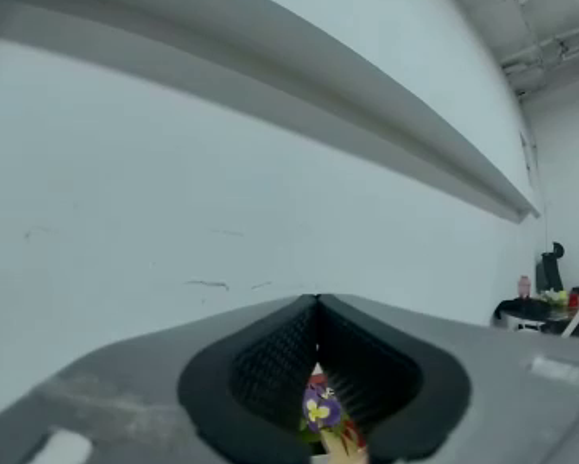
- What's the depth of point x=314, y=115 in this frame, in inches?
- 21.1 in.
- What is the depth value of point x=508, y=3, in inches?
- 36.2 in.
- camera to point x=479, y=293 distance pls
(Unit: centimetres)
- 107.9 cm.
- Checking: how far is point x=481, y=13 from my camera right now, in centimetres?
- 111.5 cm.
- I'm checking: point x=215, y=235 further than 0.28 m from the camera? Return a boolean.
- True
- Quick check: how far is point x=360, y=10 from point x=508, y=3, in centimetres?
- 213.8 cm.
